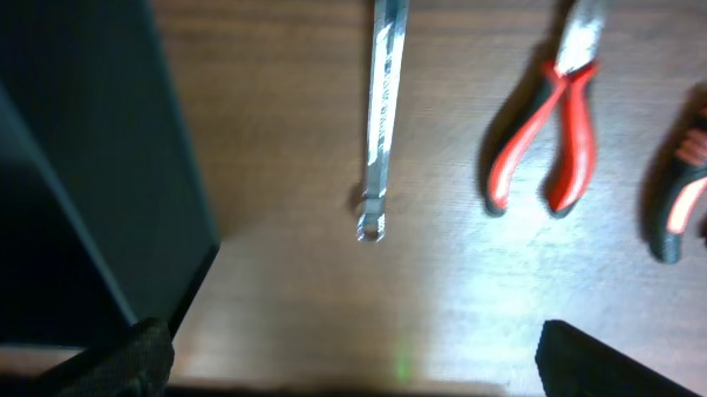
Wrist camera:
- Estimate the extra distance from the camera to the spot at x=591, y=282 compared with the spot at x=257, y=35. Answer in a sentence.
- The difference in camera distance, the spot at x=591, y=282 minus the spot at x=257, y=35, is 7.6 centimetres.
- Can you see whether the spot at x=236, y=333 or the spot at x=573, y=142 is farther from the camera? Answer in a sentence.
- When the spot at x=236, y=333 and the spot at x=573, y=142 are compared by camera distance, the farther is the spot at x=236, y=333.
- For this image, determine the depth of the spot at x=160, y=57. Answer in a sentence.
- The spot at x=160, y=57 lies at roughly 17.8 centimetres from the camera.
